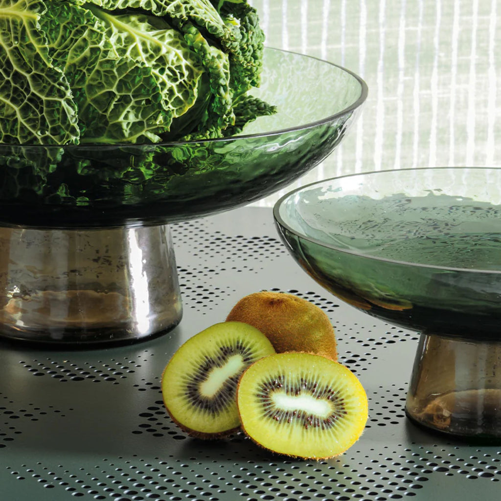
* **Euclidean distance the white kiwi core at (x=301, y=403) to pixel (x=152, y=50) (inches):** 7.5
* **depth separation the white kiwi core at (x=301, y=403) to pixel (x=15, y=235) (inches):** 4.7
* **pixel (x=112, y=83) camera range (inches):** 25.9
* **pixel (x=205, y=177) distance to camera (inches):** 25.4
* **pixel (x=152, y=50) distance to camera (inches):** 26.3
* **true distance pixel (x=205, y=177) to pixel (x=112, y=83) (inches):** 2.6
